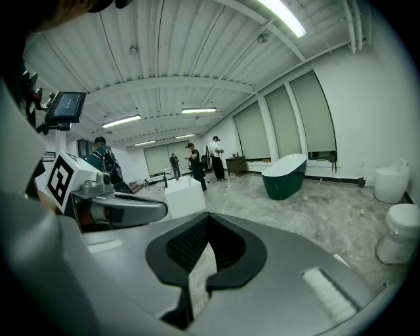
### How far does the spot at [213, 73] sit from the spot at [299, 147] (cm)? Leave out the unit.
282.8

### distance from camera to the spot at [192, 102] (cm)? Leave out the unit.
285.5

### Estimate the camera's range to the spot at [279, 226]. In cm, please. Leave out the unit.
100.3

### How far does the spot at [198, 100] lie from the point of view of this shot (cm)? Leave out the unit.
282.7

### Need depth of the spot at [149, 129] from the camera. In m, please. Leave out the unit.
4.091

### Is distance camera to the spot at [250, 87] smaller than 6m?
Yes.

